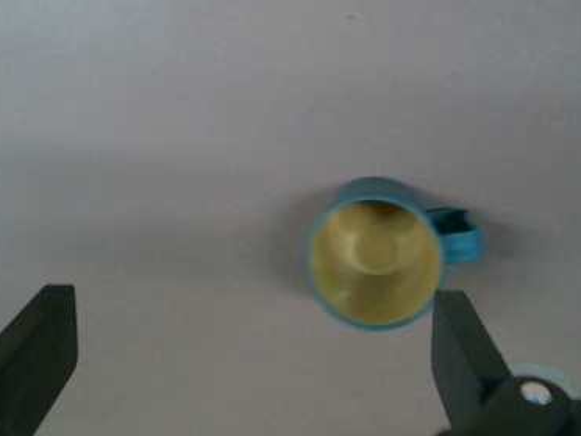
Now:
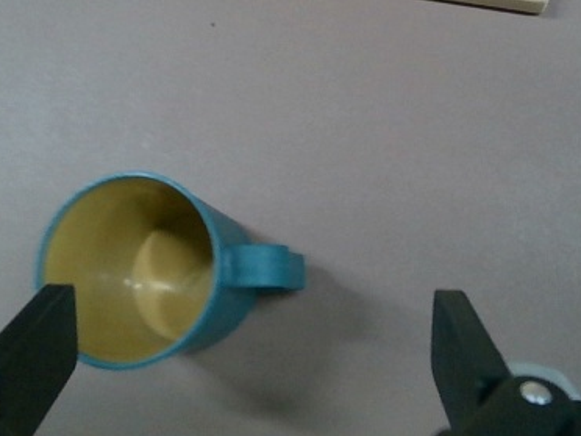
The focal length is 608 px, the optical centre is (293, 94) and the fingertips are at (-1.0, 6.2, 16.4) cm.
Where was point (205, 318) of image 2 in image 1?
[440, 291]
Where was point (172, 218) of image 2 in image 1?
[365, 201]
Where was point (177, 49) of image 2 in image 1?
[323, 43]
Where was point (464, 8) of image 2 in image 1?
out of view
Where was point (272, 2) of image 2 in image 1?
out of view
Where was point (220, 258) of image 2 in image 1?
[440, 247]
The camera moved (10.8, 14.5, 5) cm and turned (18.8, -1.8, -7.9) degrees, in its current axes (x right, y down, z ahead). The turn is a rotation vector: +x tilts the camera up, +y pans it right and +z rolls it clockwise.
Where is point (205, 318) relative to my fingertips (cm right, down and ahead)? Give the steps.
Match in image 1: (440, 291)
Lens distortion: small
Without the rotation = (440, 291) rotated by (-18.8, 1.8, 7.9) degrees = (441, 576)
Disparity in y = 576 - 318 = 258 px
Pixels from centre = 576 - 94 = 482 px
Depth = (focal length * move down - pixels from centre * move ahead) / disparity = (608 * 14.5 - 482 * 5) / 258 = (8816 - 2410) / 258 = 6406 / 258 = 24.8 cm
Right of the camera = (x - centre x) * depth / focal length = (205 - 293) * 24.8 / 608 = -3.6 cm
Down from the camera = (y - centre y) * depth / focal length = (318 - 94) * 24.8 / 608 = 9.1 cm
From the fingertips = (right, down, depth) - fingertips = (-3.6, 9.1, 24.8) - (-1.0, 6.2, 16.4) = (-2.6, 2.9, 8.4) cm
Would the fingertips close on that exact spot? no
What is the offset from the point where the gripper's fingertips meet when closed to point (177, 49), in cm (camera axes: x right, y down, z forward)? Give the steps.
Match in image 1: (323, 43)
Lens distortion: small
Without the rotation = (323, 43) rotated by (-18.8, 1.8, 7.9) degrees = (336, 251)
Disparity in y = 251 - 49 = 202 px
Pixels from centre = 251 - 94 = 157 px
Depth = (focal length * move down - pixels from centre * move ahead) / disparity = (608 * 14.5 - 157 * 5) / 202 = (8816 - 785) / 202 = 8031 / 202 = 39.8 cm
Right of the camera = (x - centre x) * depth / focal length = (177 - 293) * 39.8 / 608 = -7.6 cm
Down from the camera = (y - centre y) * depth / focal length = (49 - 94) * 39.8 / 608 = -2.9 cm
From the fingertips = (right, down, depth) - fingertips = (-7.6, -2.9, 39.8) - (-1.0, 6.2, 16.4) = (-6.6, -9.1, 23.4) cm
Would the fingertips close on that exact spot? no
